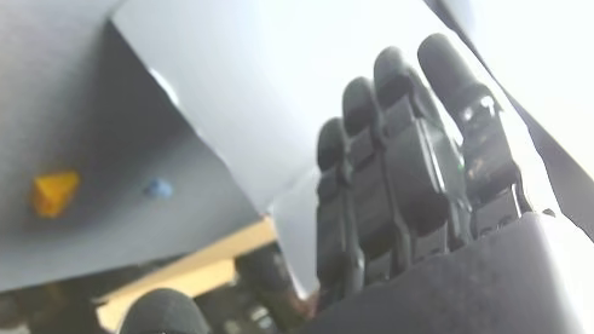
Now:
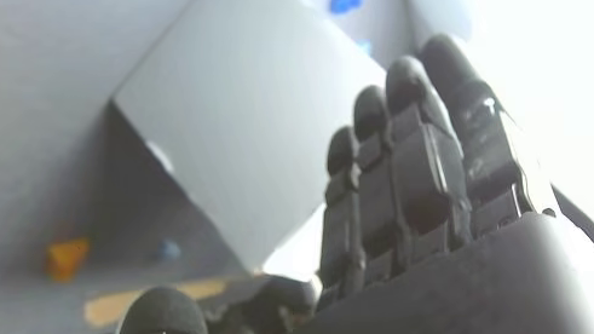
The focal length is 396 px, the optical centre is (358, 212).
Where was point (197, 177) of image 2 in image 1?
[207, 112]
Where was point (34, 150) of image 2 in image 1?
[21, 72]
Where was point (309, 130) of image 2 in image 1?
[334, 67]
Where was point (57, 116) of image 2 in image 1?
[46, 34]
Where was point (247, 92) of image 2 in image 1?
[265, 19]
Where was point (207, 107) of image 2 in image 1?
[218, 33]
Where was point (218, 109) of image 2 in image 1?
[231, 37]
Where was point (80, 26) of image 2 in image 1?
out of view
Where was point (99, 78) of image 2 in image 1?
out of view
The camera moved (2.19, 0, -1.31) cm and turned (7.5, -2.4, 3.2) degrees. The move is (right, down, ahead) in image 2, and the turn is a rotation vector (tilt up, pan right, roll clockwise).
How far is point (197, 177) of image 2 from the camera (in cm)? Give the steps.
Same point in image 1: (207, 112)
Lens distortion: small
Without the rotation = (207, 112) rotated by (-7.5, 2.4, -3.2) degrees = (225, 174)
Shift in x = 225 - 197 = 28 px
Pixels from centre = 225 - 358 = -133 px
Depth = (focal length * move right - pixels from centre * move ahead) / shift = (396 * 2.19 - (-133) * (-1.31)) / 28 = (867.24 - 174.23) / 28 = 693.01 / 28 = 24.8 cm
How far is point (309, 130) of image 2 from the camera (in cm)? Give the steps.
Same point in image 1: (334, 67)
Lens distortion: small
Without the rotation = (334, 67) rotated by (-7.5, 2.4, -3.2) degrees = (345, 125)
Shift in x = 345 - 309 = 36 px
Pixels from centre = 345 - 358 = -13 px
Depth = (focal length * move right - pixels from centre * move ahead) / shift = (396 * 2.19 - (-13) * (-1.31)) / 36 = (867.24 - 17.03) / 36 = 850.21 / 36 = 23.6 cm
